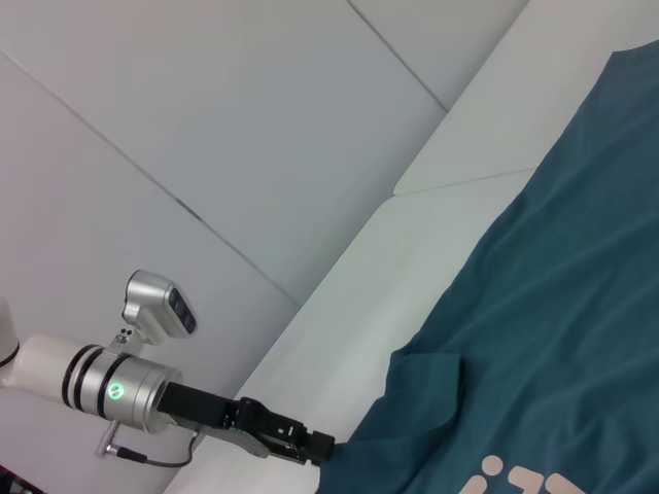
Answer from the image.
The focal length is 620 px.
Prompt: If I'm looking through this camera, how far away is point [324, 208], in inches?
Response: 37.7 inches

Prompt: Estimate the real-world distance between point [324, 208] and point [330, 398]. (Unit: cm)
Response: 38.0 centimeters

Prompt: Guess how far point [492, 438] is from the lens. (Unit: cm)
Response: 41.5 centimeters

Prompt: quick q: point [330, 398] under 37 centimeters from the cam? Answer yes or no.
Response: no

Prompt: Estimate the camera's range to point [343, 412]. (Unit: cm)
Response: 60.9 centimeters

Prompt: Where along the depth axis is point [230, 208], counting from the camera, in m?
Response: 0.907 meters

